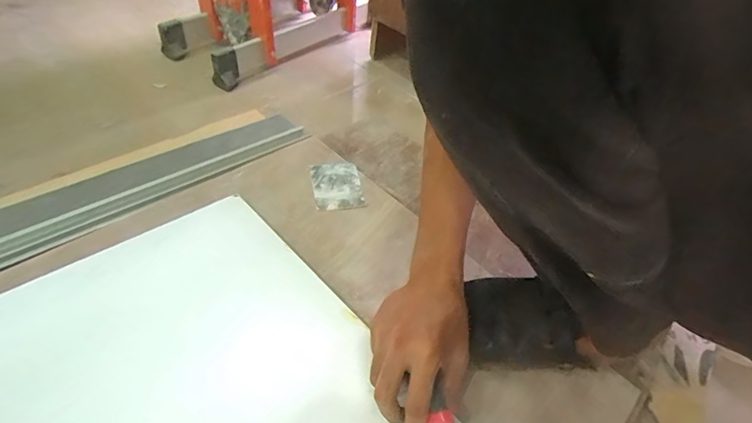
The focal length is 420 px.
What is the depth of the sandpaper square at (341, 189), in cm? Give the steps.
Endpoints: (312, 189), (361, 181)
Physical size ≈ 7.9 cm
Apparent size = √((361 − 312)² + (189 − 181)²) = 50 px
Distance = focal length × physical size ÷ apparent size = 420 × 7.9 ÷ 50 = 66.4 cm
